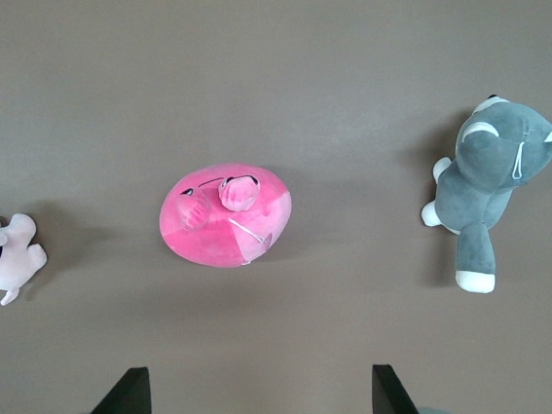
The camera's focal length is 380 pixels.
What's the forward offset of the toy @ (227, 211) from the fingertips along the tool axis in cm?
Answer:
31.6 centimetres from the fingertips.
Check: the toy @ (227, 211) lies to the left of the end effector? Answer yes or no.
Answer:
yes
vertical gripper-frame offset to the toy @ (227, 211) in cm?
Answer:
Move 5.3 centimetres up.
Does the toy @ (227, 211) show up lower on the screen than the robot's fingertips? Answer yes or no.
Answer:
No.
